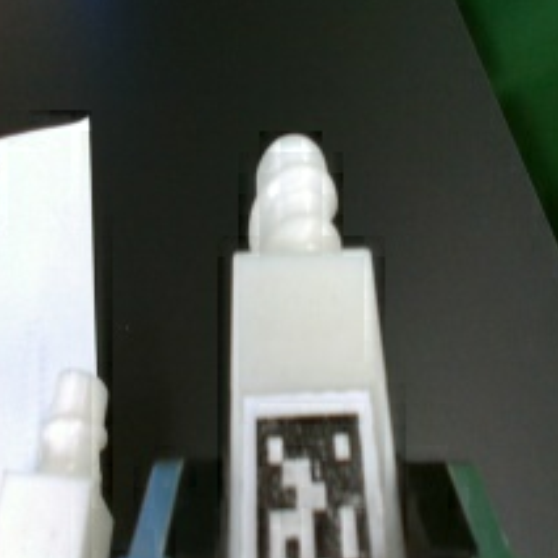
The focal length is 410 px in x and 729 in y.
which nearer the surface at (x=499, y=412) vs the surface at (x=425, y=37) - The surface at (x=499, y=412).
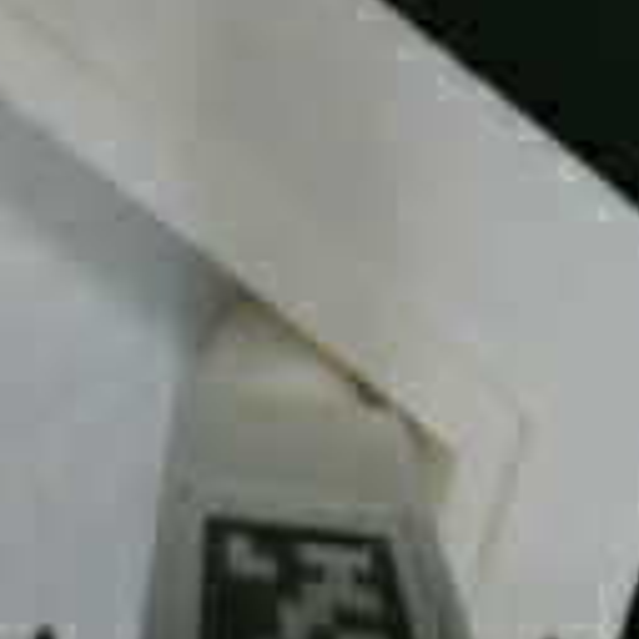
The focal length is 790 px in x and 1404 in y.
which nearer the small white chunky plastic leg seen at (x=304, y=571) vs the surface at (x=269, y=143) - The small white chunky plastic leg seen at (x=304, y=571).
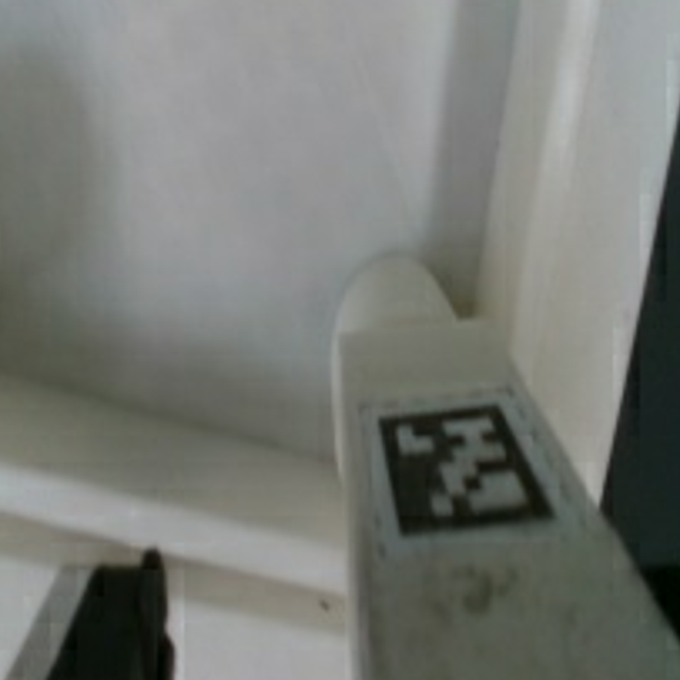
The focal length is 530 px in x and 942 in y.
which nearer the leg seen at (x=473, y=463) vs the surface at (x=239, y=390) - The leg seen at (x=473, y=463).
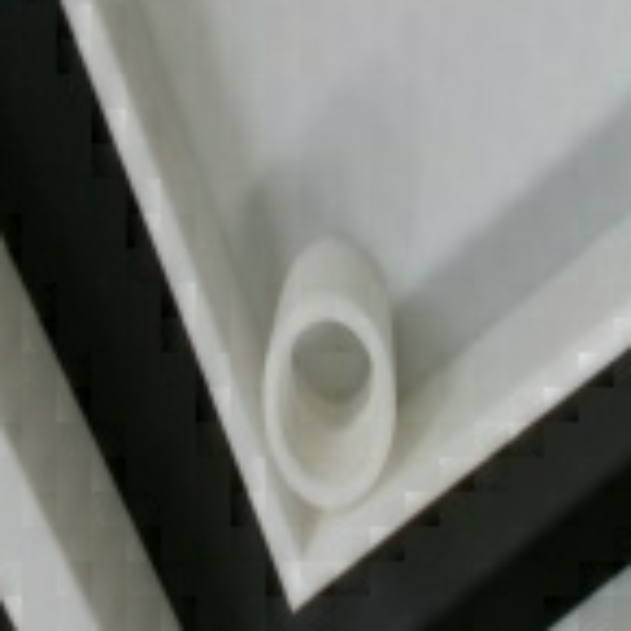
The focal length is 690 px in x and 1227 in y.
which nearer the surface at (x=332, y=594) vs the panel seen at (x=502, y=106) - The panel seen at (x=502, y=106).
